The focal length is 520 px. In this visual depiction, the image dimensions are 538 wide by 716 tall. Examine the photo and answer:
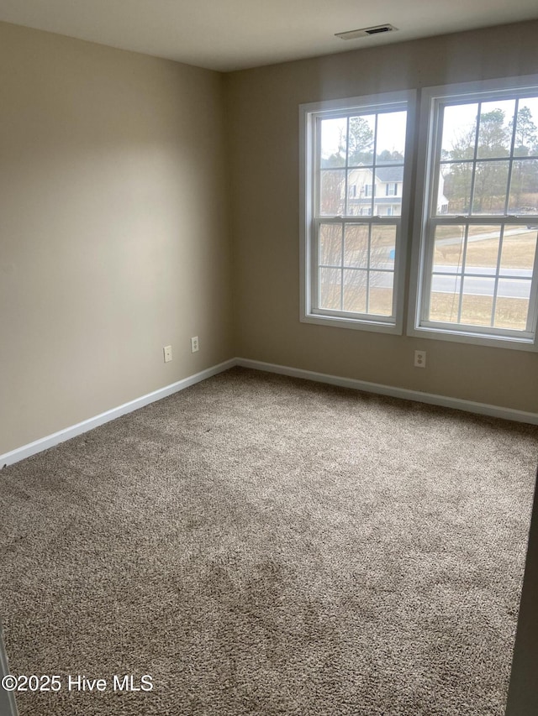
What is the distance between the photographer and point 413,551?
88.1 inches

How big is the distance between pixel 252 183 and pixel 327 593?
3.23 m

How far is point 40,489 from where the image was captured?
2783mm

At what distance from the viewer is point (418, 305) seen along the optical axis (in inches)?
146

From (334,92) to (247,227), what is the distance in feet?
3.98

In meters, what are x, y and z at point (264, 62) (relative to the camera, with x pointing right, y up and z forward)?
(-0.03, 2.14, 3.79)

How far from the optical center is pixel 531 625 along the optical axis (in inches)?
34.6

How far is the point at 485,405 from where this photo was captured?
3.59 m

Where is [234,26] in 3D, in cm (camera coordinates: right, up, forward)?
(-19, 184, 290)

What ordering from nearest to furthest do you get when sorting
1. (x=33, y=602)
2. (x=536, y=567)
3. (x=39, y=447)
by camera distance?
(x=536, y=567) < (x=33, y=602) < (x=39, y=447)

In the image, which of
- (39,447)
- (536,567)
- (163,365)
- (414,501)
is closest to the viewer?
(536,567)

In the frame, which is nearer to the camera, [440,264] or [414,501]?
[414,501]

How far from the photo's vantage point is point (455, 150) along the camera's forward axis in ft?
11.0

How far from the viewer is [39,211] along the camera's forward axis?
3.01 metres

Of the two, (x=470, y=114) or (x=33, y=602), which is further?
(x=470, y=114)

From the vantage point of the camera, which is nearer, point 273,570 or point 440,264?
point 273,570

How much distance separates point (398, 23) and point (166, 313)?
2393 millimetres

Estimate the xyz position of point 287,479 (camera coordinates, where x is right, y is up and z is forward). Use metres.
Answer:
(0.10, -0.66, 2.83)

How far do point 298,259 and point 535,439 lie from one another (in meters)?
2.12

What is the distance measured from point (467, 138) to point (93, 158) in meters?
2.36

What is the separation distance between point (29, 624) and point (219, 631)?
695 mm

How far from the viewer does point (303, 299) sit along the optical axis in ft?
13.8

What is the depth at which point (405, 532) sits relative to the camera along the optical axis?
2371mm
